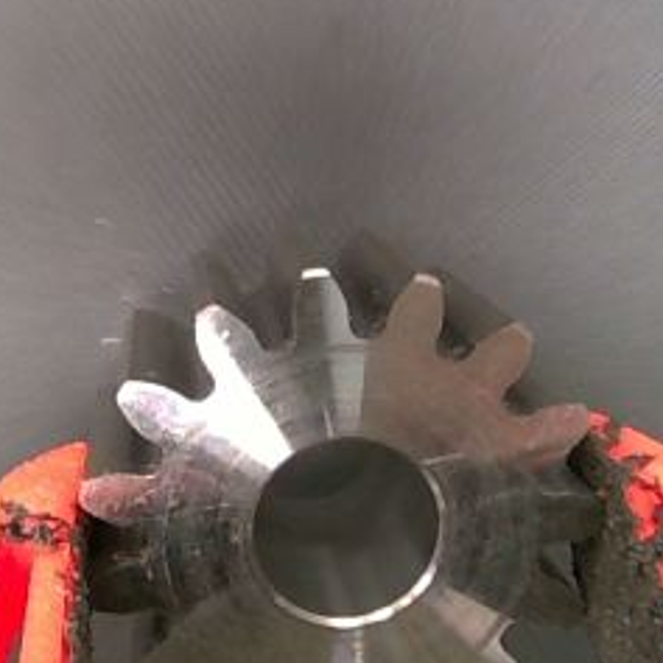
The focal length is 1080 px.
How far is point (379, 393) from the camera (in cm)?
8.1
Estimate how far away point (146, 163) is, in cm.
10.0
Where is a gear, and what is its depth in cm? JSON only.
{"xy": [258, 532], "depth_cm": 8.5}
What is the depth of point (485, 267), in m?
0.104
